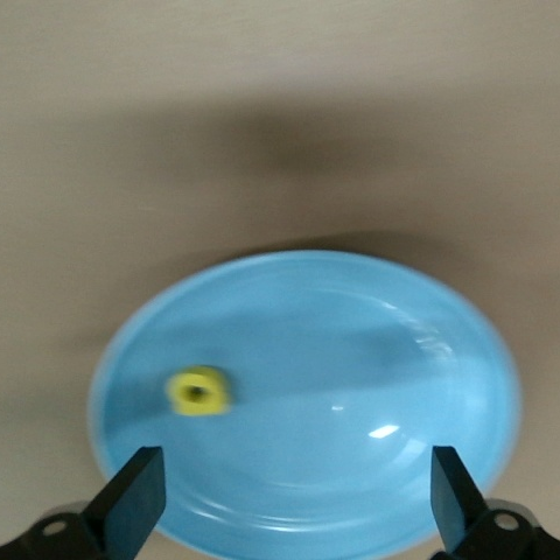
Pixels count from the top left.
To be level with the blue plate at column 359, row 364, the gripper must still advance 6 cm.
The up/down offset of the blue plate at column 359, row 364 from the tool axis, in the gripper's frame, is 2 cm up.
Aligning the TCP with the blue plate at column 359, row 364 requires a shift to the right.
